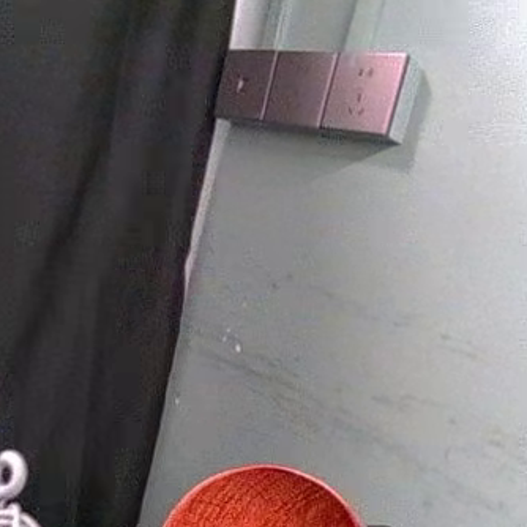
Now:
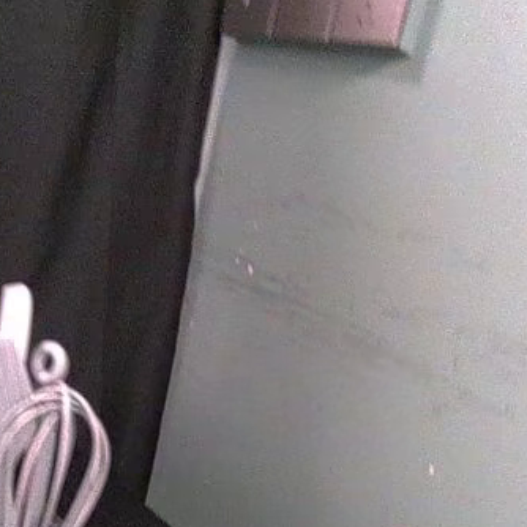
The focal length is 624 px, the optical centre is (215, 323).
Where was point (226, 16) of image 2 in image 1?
[220, 99]
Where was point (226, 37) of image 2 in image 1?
[219, 119]
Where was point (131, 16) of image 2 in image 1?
[126, 98]
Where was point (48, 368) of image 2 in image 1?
[4, 480]
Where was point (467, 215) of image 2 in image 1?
[457, 303]
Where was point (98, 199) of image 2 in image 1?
[86, 274]
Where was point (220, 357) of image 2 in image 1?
[205, 437]
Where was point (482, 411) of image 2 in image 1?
[474, 506]
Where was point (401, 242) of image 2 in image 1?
[391, 327]
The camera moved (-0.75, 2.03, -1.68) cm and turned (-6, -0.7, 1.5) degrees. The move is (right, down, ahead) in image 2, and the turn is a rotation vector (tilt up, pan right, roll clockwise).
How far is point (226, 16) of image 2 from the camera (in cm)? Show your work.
In image 1: (220, 99)
Lens distortion: small
Without the rotation = (220, 99) rotated by (6, 0.7, -1.5) degrees = (221, 22)
Disparity in y = 22 - 16 = 6 px, too small to triangulate
Estimated depth ~ 81.7 cm
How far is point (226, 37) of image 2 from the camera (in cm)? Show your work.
In image 1: (219, 119)
Lens distortion: small
Without the rotation = (219, 119) rotated by (6, 0.7, -1.5) degrees = (221, 44)
Disparity in y = 44 - 37 = 7 px, too small to triangulate
Estimated depth ~ 84.1 cm
